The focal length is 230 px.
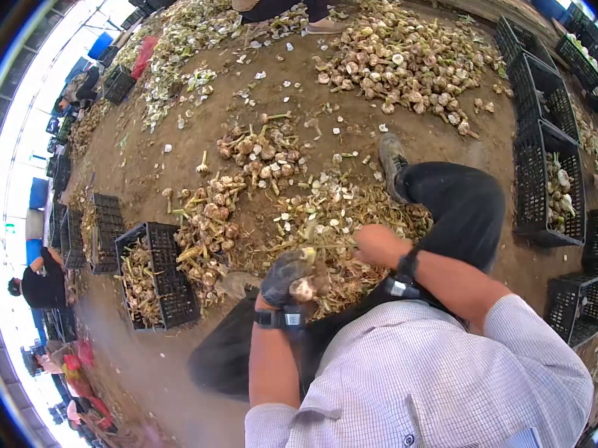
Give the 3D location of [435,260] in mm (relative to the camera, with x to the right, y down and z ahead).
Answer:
(237, 62, 347)

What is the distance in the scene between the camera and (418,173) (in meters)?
0.568

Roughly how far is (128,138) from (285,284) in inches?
58.80

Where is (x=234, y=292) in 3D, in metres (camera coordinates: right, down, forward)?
(-0.236, 0.245, 0.780)

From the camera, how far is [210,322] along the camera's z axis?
0.870 meters

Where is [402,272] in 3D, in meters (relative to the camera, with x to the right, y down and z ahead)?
(0.188, 0.087, 0.380)

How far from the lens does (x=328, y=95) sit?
0.837 metres

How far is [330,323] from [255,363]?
6.51 inches

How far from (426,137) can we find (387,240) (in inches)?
22.33

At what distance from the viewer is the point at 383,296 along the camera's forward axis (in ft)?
1.338

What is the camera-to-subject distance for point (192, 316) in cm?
85.4

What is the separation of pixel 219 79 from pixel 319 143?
2.196 feet

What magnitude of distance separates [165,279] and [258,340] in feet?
2.028

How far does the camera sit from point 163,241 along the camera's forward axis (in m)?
0.818

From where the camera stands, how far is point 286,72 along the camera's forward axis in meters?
0.878

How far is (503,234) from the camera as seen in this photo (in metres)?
0.581

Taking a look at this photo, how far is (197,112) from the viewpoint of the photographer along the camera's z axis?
99.4 cm
